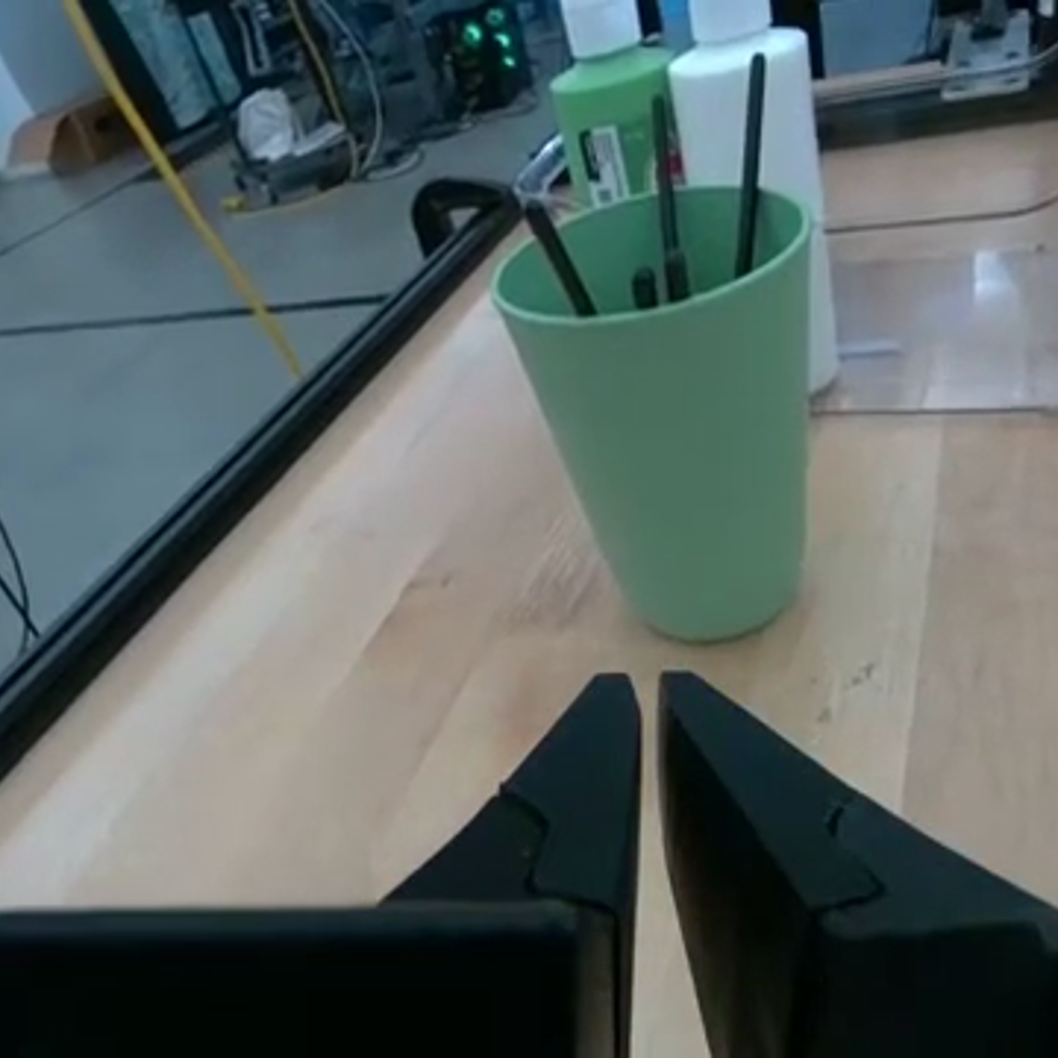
What length does the cup @ (668, 383) have in centimeters? Return JSON.

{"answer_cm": 13.0}

I need the width of the cup @ (668, 383). I need it in centimeters. Return JSON.

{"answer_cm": 7.2}

Please compare the cup @ (668, 383) and the white cap @ (603, 42) and say which is nearer to the camera. Return JSON.

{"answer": "cup"}

What's the length of the vector from the white bottle @ (792, 157) to the white cap @ (603, 42) in centimeters? Return JSON.

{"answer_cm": 7.8}

the depth at the white bottle @ (792, 157) in centimeters? Return JSON.

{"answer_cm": 33.0}

